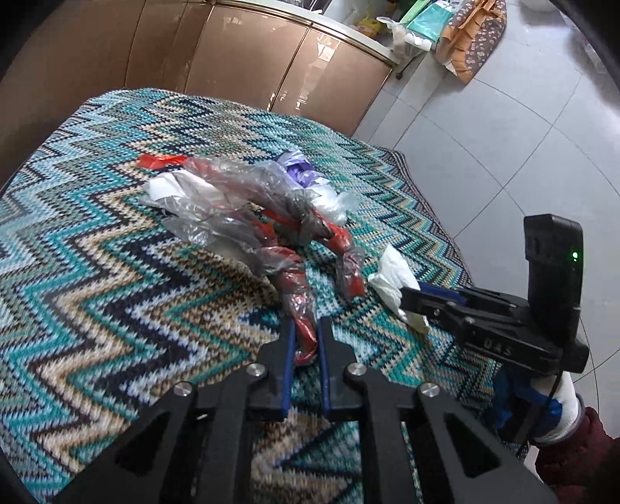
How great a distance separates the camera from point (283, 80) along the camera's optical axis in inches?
33.86

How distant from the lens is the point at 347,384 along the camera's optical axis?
75mm

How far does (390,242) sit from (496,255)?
54.9 cm

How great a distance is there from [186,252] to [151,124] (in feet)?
0.65

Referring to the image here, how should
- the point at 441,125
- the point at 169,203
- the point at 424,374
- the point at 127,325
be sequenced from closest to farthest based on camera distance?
1. the point at 127,325
2. the point at 169,203
3. the point at 424,374
4. the point at 441,125

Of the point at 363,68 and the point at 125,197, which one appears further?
the point at 363,68

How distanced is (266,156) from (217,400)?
245 millimetres

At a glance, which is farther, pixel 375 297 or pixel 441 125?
pixel 441 125

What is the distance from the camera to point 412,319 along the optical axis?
179 millimetres

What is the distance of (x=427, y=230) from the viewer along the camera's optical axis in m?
0.31

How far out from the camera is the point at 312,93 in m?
0.93

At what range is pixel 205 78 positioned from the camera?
0.78 meters

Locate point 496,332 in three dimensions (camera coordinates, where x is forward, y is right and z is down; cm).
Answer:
(10.4, 11.3, 4.3)

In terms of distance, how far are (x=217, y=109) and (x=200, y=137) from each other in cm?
9.1

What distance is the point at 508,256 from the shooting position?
0.50 meters

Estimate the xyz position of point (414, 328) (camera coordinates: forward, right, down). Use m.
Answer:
(0.183, 0.091, 0.058)

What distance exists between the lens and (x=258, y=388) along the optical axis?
7.2 cm
